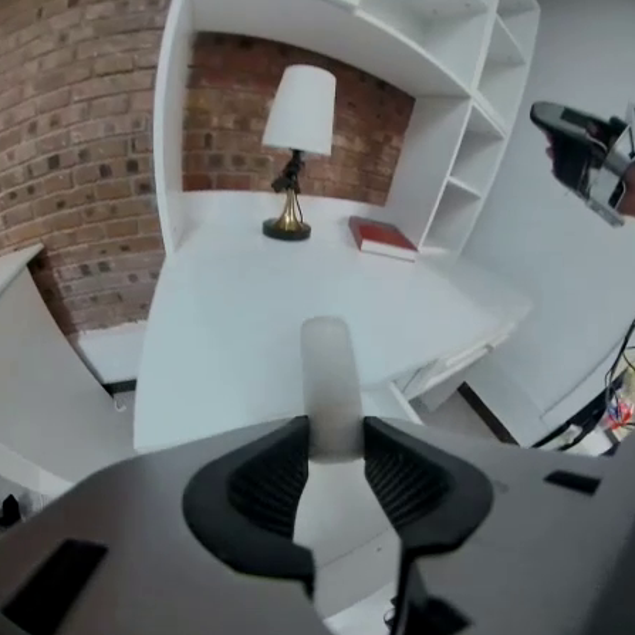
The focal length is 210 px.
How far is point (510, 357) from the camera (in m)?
0.91
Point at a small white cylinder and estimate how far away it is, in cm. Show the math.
Location: (328, 374)
Endpoints: (323, 318), (340, 460)
Size in pixels = √((340 - 323)² + (460 - 318)²) = 143 px
True size ≈ 8.4 cm
Distance = focal length × true size / size in pixels = 210 × 8.4 / 143 = 12.3 cm
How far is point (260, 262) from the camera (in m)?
0.41
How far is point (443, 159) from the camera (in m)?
0.53
